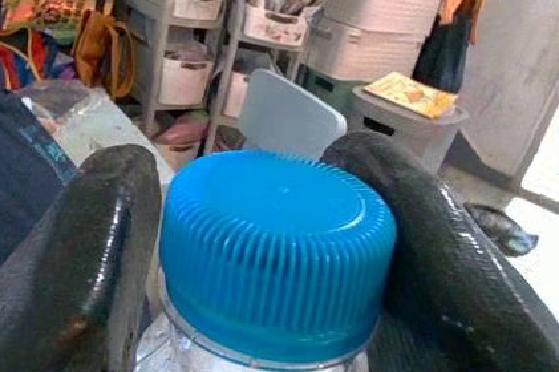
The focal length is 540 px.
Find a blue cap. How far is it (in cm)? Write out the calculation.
Location: (278, 249)
Endpoints: (163, 232), (383, 282)
Size in pixels = sqrt((383 - 163)^2 + (282 - 232)^2) = 226 px
Real size: about 3.0 cm
Distance = focal length * real size / size in pixels = 540 * 3.0 / 226 = 7.2 cm
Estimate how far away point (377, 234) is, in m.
0.069
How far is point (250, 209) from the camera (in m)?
0.073
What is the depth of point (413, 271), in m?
0.067
